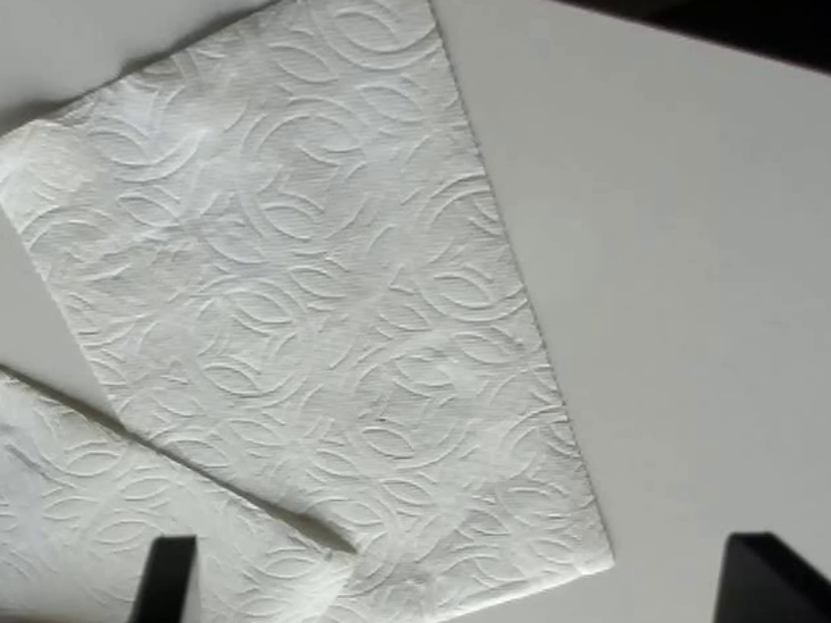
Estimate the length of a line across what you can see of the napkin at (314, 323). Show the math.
True size ≈ 18.4 cm
Edges: (107, 393), (513, 257)
Size in pixels = sqrt((513 - 107)^2 + (393 - 257)^2) = 428 px
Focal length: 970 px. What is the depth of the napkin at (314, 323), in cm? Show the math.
Depth = focal length * true size / size in pixels = 970 * 18.4 / 428 = 41.7 cm
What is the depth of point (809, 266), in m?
0.39
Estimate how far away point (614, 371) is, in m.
0.42
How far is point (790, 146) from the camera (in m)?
0.37
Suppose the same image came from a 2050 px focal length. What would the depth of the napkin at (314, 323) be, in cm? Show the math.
Depth = focal length * true size / size in pixels = 2050 * 18.4 / 428 = 88.1 cm
